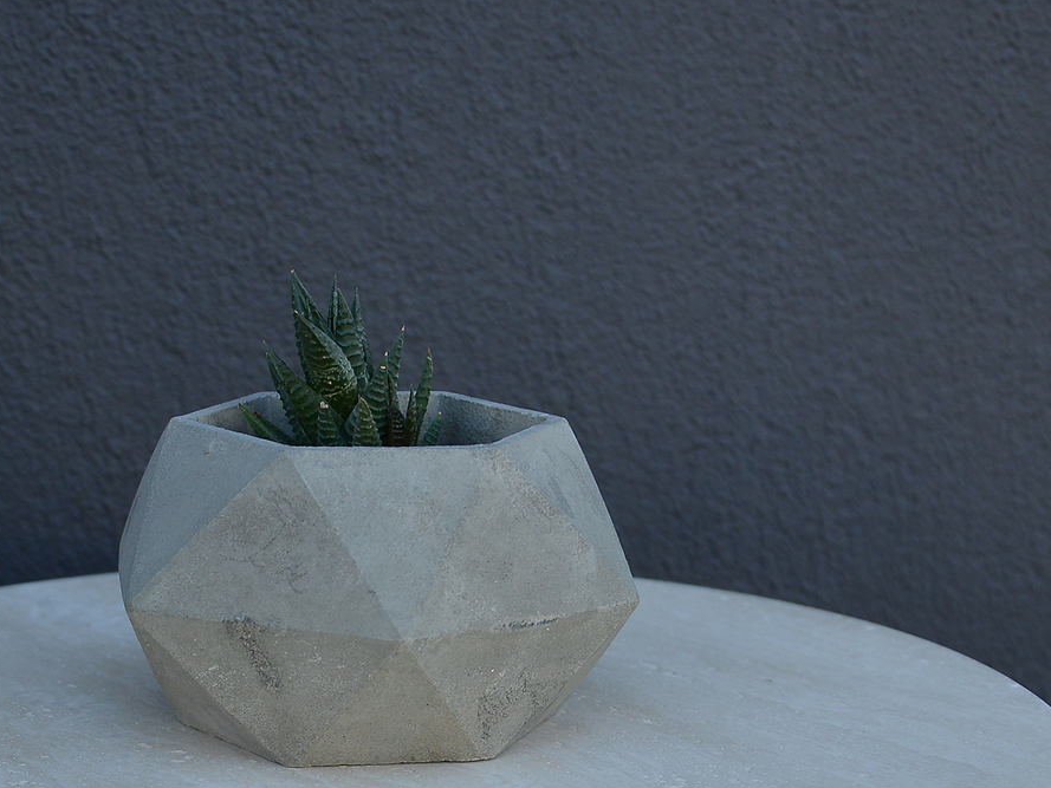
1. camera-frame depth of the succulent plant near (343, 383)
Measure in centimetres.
Close to 85.5 cm.
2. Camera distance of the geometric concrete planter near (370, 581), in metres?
0.804 m, roughly.
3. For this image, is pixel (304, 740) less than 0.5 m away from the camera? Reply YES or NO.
NO.
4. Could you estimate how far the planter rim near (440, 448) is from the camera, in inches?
32.3 in.
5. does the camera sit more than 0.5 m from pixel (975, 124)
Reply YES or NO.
YES.
